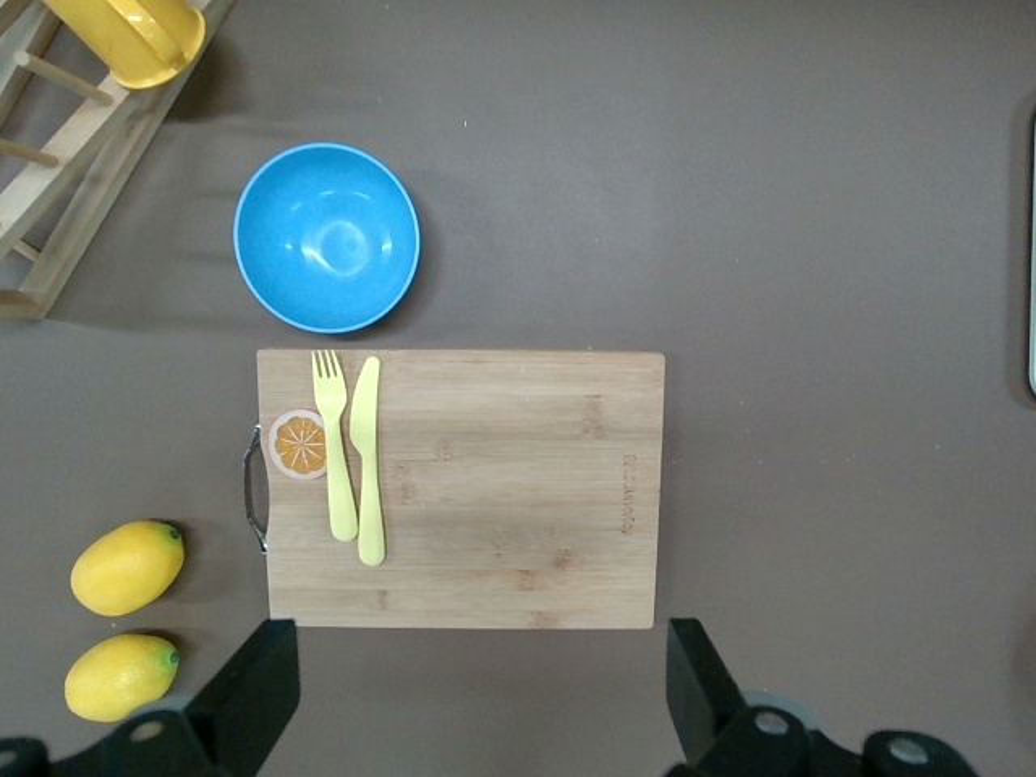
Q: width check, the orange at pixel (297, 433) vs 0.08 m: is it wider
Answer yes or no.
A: no
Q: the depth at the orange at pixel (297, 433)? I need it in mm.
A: 505
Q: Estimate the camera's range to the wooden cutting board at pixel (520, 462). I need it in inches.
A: 20
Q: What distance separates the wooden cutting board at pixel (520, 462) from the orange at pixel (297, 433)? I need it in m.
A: 0.18
